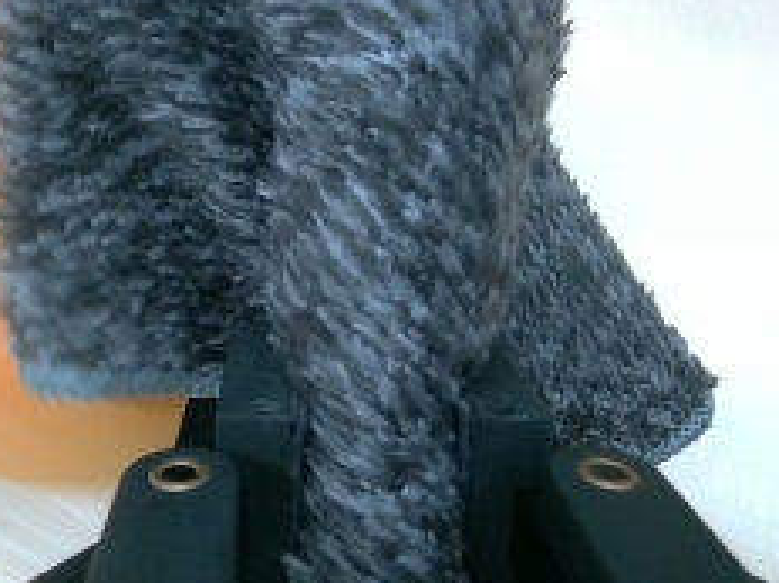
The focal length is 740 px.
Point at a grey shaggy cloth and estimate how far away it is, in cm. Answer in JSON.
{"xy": [271, 69], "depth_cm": 7.9}
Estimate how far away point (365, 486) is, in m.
0.076
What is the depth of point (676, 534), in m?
0.062
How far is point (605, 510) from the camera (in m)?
0.066
